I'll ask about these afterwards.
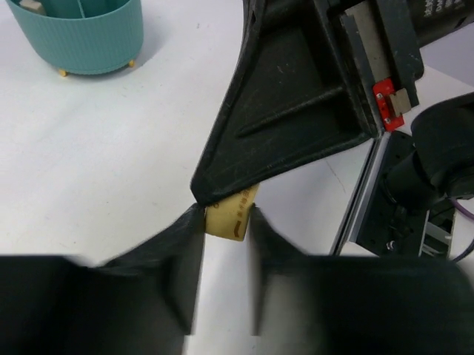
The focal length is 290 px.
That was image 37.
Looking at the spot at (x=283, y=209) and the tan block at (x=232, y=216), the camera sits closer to the tan block at (x=232, y=216).
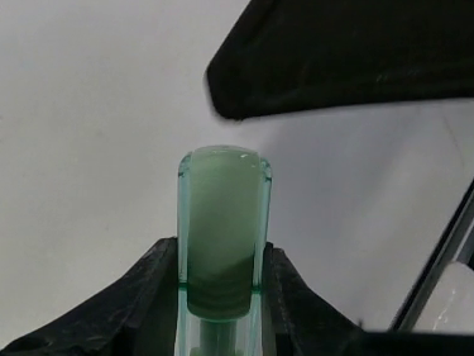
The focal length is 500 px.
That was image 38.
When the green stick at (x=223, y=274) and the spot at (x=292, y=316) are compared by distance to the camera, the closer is the spot at (x=292, y=316).
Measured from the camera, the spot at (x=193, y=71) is 303 mm away.
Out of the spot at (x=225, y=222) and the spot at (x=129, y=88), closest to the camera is the spot at (x=225, y=222).
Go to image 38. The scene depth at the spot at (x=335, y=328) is 83 mm.
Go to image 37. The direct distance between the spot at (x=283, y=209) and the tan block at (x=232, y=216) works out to 215 mm.
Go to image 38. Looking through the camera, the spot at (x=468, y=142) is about 340 mm away.
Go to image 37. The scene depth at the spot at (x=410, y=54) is 107 mm.
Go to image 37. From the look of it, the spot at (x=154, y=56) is 438 mm from the camera.
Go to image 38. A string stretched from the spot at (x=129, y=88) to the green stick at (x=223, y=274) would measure 177 mm.
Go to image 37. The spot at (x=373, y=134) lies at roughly 119 mm from the camera.
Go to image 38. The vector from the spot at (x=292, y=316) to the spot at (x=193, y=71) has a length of 234 mm.
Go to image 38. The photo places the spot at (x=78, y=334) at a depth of 79 mm.
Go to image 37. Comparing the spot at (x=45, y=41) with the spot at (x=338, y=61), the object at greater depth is the spot at (x=45, y=41).
